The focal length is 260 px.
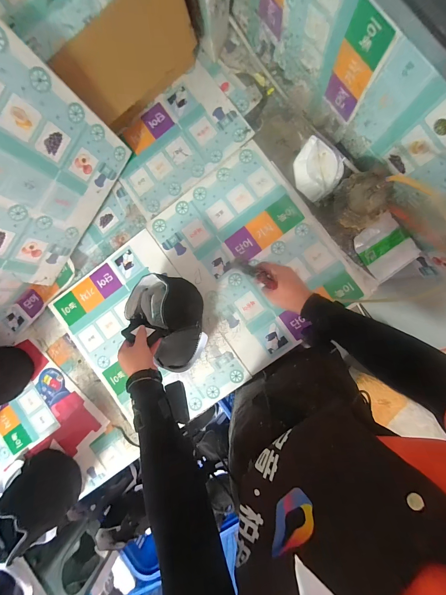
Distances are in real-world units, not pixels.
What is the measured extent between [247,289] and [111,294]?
41.2cm

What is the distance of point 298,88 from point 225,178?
0.286 meters

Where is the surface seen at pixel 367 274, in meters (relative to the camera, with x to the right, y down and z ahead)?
(0.387, -0.062, 0.704)

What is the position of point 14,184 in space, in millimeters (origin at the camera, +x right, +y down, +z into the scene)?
(-453, -246, 571)

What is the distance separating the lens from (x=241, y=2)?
0.664m

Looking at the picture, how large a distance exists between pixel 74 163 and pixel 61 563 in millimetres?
1889

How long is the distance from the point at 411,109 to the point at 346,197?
0.582 feet

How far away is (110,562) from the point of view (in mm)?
1126

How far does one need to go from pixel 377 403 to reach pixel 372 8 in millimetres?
1169

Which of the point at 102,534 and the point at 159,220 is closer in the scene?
the point at 159,220

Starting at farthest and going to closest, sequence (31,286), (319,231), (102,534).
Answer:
1. (102,534)
2. (31,286)
3. (319,231)

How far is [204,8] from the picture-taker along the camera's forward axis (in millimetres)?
615

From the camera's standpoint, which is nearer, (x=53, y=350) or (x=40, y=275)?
(x=40, y=275)

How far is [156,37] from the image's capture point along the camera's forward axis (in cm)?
60.2

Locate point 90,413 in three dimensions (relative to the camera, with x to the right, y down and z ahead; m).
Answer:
(-0.417, 0.367, 0.827)

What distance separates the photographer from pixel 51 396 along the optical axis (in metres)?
0.842

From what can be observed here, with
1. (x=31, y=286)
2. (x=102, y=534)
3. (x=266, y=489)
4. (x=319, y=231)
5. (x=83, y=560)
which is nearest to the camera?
(x=266, y=489)

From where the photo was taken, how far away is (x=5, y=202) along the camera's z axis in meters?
0.577

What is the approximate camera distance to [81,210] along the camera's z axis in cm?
74.2

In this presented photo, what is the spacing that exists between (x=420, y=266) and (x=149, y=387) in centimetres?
79.9

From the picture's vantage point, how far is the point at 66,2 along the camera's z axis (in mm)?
477

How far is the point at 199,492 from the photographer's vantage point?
414mm

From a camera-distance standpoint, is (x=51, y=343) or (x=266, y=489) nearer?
(x=266, y=489)
